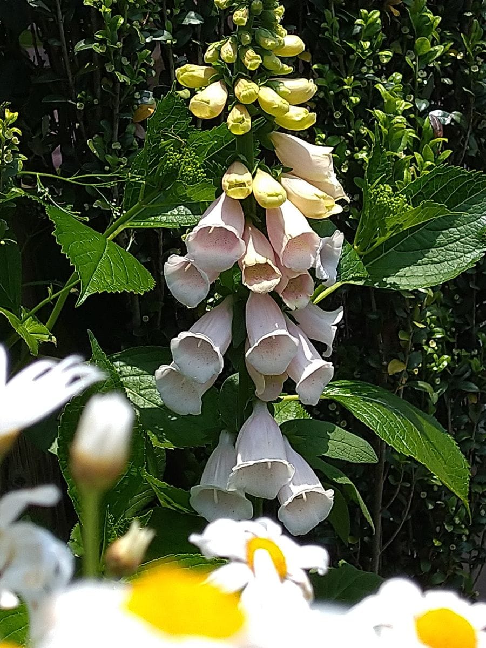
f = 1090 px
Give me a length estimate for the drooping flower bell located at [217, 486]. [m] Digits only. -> 0.046
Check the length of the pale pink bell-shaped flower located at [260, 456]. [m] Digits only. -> 0.049
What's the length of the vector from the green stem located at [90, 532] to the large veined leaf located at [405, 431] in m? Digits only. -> 0.392
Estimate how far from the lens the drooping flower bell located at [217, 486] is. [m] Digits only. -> 0.560
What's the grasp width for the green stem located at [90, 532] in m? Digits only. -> 0.003
